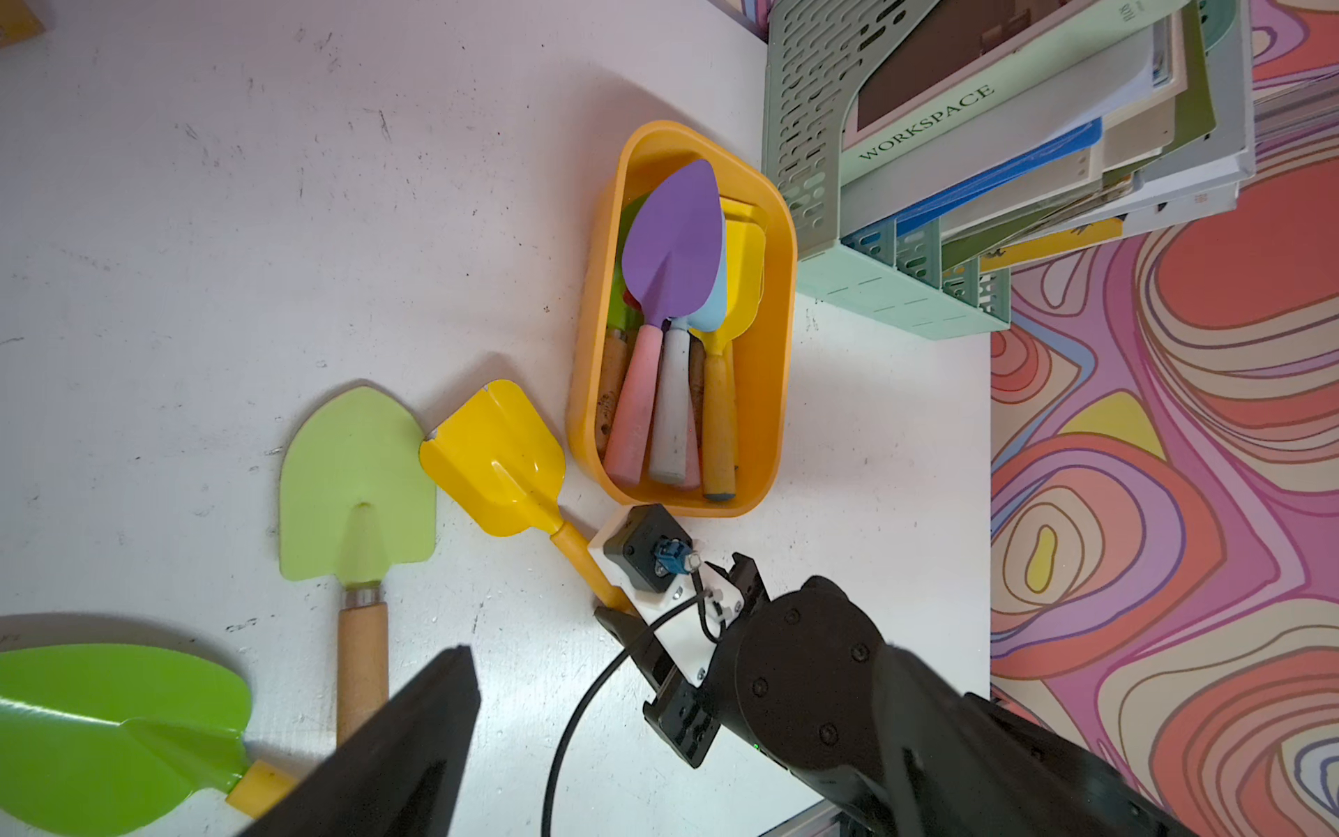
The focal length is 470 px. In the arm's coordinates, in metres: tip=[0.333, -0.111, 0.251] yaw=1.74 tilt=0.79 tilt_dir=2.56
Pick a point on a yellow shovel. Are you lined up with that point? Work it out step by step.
Yellow shovel: at (499, 464)
Going straight down, the gripper lands at: (454, 526)
Gap right in the image ≈ 0.022 m
Gap up in the image ≈ 0.036 m
Image right, in the arm's axes = (cos(yaw), sin(yaw)) = (cos(1.74), sin(1.74)) = (-0.168, 0.986)
Image up, in the arm's axes = (-sin(yaw), cos(yaw)) = (-0.986, -0.168)
Move = gap right · image right + gap up · image up = 0.022 · (-0.168, 0.986) + 0.036 · (-0.986, -0.168) = (-0.039, 0.016) m
New position = tip + move = (0.333, -0.111) + (-0.039, 0.016) = (0.294, -0.095) m
Length of the move = √((-0.039)² + 0.016²) = 0.042 m
Lined up (within 0.02 m)? 0.042 ≥ 0.02, so no
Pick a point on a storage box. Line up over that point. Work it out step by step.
Storage box: at (774, 363)
Going straight down, the gripper lands at: (454, 526)
Gap right in the image ≈ 0.222 m
Gap up in the image ≈ 0.108 m
Image right, in the arm's axes = (cos(yaw), sin(yaw)) = (cos(1.74), sin(1.74)) = (-0.168, 0.986)
Image up, in the arm's axes = (-sin(yaw), cos(yaw)) = (-0.986, -0.168)
Move = gap right · image right + gap up · image up = 0.222 · (-0.168, 0.986) + 0.108 · (-0.986, -0.168) = (-0.144, 0.201) m
New position = tip + move = (0.333, -0.111) + (-0.144, 0.201) = (0.189, 0.090) m
Length of the move = √((-0.144)² + 0.201²) = 0.247 m
Lined up before the move (within 0.02 m)? 0.247 ≥ 0.02, so no
